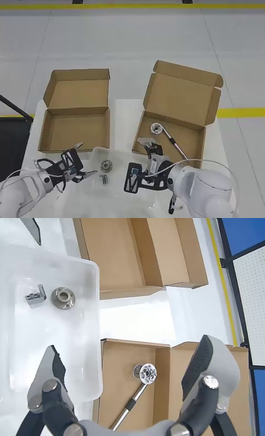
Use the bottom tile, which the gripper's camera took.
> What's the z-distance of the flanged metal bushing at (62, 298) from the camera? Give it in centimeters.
35 centimeters
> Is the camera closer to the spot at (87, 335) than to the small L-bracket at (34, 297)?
nope
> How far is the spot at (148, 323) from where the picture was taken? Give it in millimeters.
482 millimeters
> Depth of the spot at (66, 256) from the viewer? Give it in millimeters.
296 millimeters
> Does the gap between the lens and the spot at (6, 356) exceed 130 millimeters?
yep
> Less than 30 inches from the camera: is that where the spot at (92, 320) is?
yep
